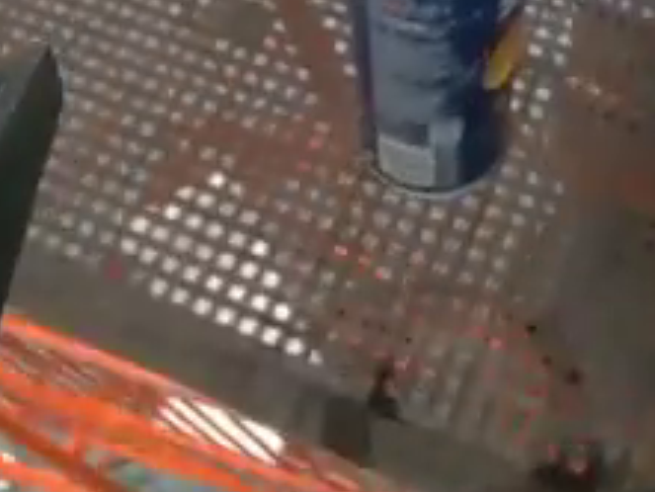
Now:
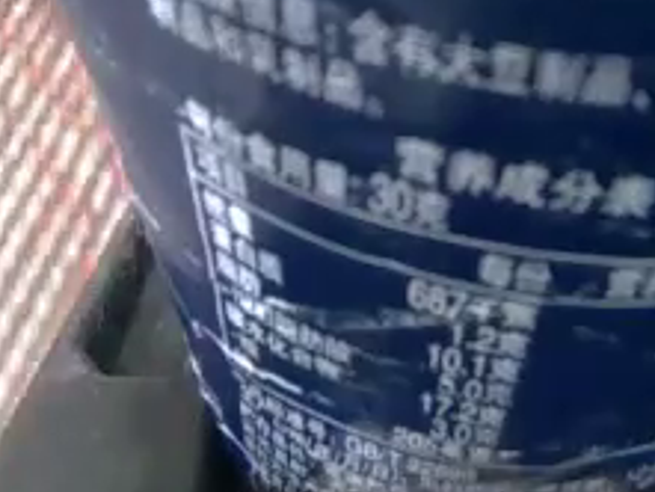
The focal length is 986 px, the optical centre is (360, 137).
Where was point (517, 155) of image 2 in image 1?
moved
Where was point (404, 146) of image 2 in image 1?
moved
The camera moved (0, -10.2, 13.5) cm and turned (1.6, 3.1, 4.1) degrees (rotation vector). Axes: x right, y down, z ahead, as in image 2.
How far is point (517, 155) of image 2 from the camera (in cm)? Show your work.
In image 1: it moved, so can't triangulate
Depth by eye ≈ 4.7 cm
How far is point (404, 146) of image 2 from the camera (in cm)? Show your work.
In image 1: it moved, so can't triangulate
Depth by eye ≈ 4.9 cm
